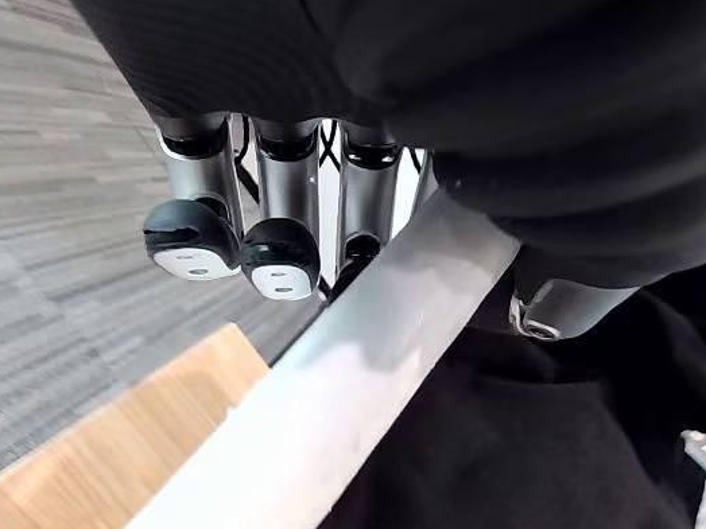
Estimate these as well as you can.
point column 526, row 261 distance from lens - 9.4 centimetres
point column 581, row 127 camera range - 4.9 centimetres
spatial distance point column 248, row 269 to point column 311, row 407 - 6.0 centimetres
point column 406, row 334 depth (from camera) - 9.1 centimetres
